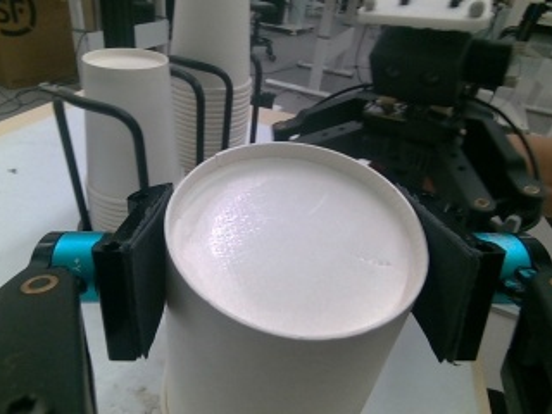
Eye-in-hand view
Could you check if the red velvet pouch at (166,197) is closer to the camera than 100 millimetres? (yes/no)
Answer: not in the image
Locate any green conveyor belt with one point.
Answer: not found
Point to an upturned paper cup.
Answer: (287,285)
